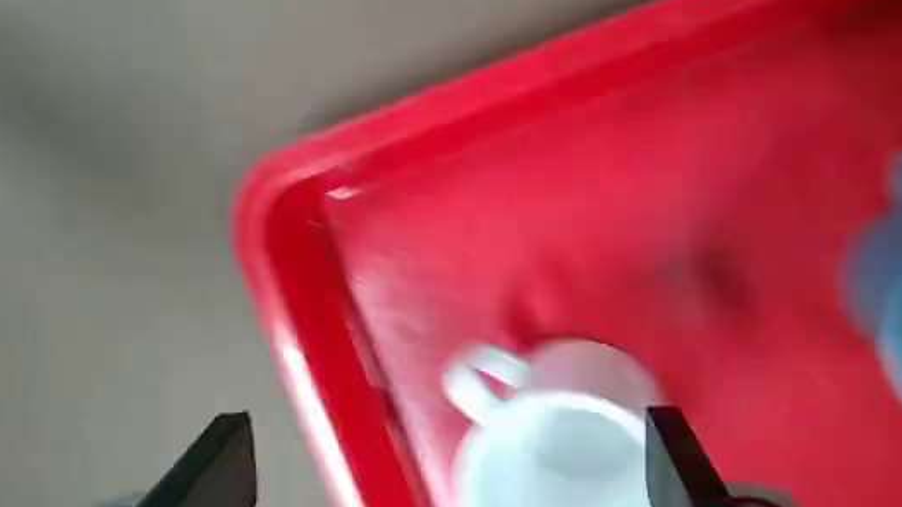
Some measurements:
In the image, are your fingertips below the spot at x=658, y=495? no
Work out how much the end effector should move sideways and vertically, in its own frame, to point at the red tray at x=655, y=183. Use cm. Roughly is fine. right: 7; up: 4
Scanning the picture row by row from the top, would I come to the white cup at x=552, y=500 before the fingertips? no
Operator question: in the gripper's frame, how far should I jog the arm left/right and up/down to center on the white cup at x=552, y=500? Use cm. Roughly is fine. right: 3; down: 9
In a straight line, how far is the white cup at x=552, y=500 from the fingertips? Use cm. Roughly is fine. 14
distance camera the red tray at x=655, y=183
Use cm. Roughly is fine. 27
